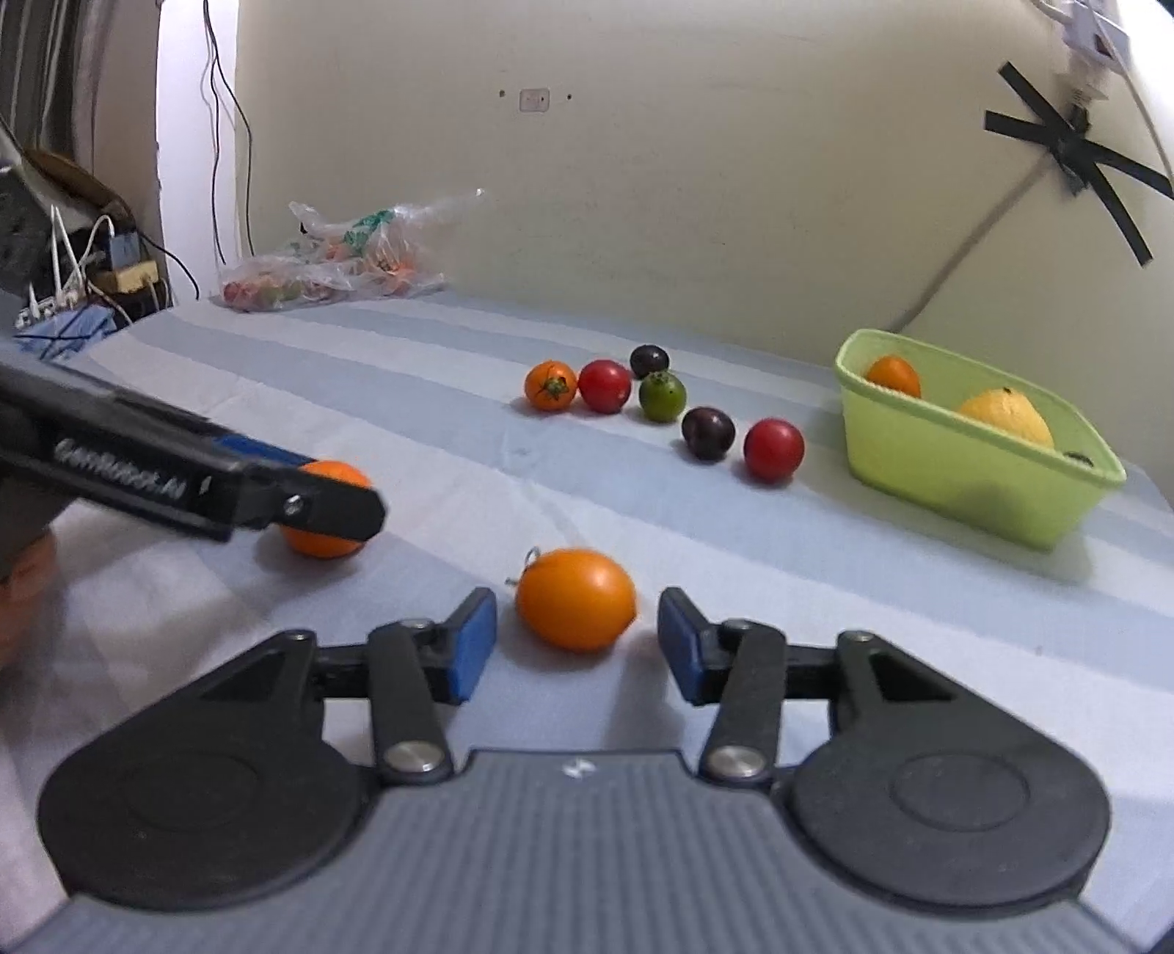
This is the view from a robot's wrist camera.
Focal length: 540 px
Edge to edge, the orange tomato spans 32mm.
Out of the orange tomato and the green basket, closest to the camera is the orange tomato.
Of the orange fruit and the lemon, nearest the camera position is the lemon.
